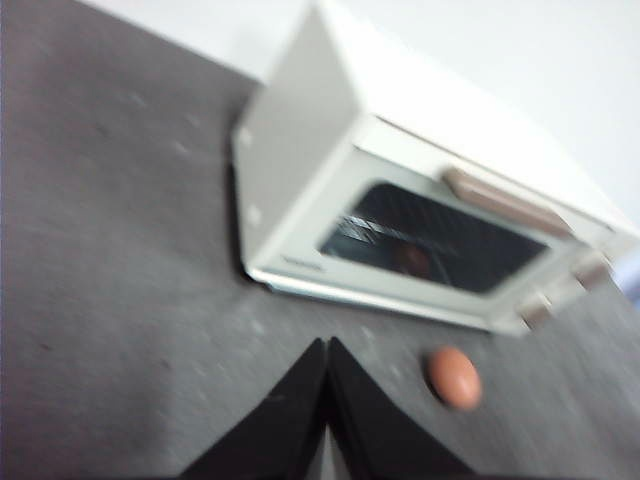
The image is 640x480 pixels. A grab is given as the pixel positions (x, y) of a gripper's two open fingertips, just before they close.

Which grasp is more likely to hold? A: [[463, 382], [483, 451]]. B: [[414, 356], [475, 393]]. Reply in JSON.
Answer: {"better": "B", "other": "slips"}

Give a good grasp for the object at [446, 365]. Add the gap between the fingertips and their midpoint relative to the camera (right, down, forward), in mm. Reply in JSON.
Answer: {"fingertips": [[422, 350], [474, 413]], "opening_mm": 75, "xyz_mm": [121, 141, 457]}

